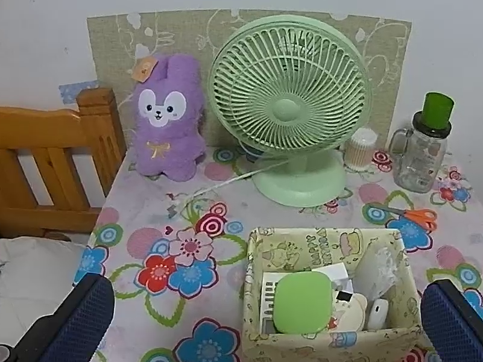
Sweeping a ruler's edge bottom-to-top across the picture, which object does it meet first, the purple plush rabbit seen at (168, 144) or the green desk fan seen at (289, 87)?
Answer:
The purple plush rabbit
After rotating the image 180 degrees, does the purple plush rabbit seen at (168, 144) appear to the left of the green desk fan seen at (289, 87)?
Answer:
No
Suppose the frame were flipped horizontally; would the purple plush rabbit seen at (168, 144) then be leftward of the green desk fan seen at (289, 87)?
Answer:
No
To drag a selection box from the center of the purple plush rabbit seen at (168, 144) to the center of the green desk fan seen at (289, 87) in top-origin pixel coordinates, would the y displacement be positive or negative?
Answer:
Negative
